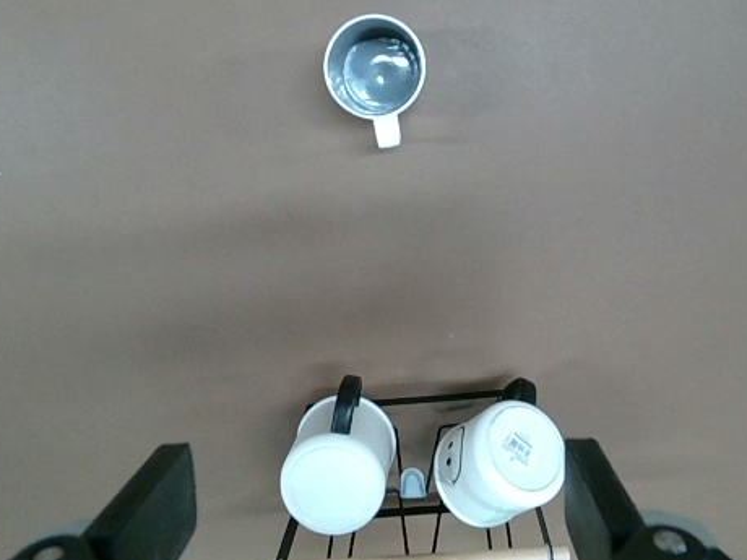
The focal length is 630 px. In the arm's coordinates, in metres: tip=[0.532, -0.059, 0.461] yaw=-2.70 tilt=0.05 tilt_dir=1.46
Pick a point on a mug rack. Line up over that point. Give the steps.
Mug rack: pixel (419, 489)
Going straight down, the gripper lands at: (417, 209)
Offset right in the image ≈ 0.002 m
Offset up in the image ≈ -0.228 m
Image right, in the arm's axes = (cos(yaw), sin(yaw)) = (cos(-2.70), sin(-2.70)) = (-0.904, -0.427)
Image up, in the arm's axes = (-sin(yaw), cos(yaw)) = (0.427, -0.904)
Move = offset right × image right + offset up × image up = 0.002 × (-0.904, -0.427) + (-0.228) × (0.427, -0.904) = (-0.099, 0.205) m
Goal = tip + move = (0.532, -0.059) + (-0.099, 0.205) = (0.433, 0.146) m
Length of the move = √((-0.099)² + 0.205²) = 0.228 m
Lined up already (within 0.02 m)? 0.228 ≥ 0.02, so no
